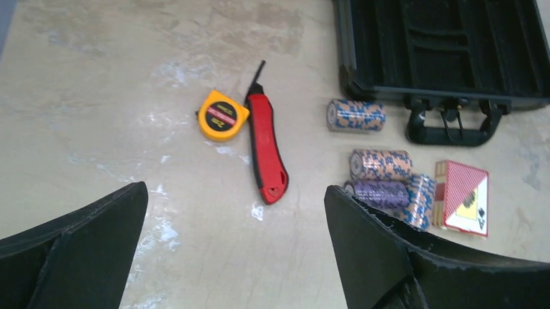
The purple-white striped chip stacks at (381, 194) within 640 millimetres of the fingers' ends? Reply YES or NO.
YES
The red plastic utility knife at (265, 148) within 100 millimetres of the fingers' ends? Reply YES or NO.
NO
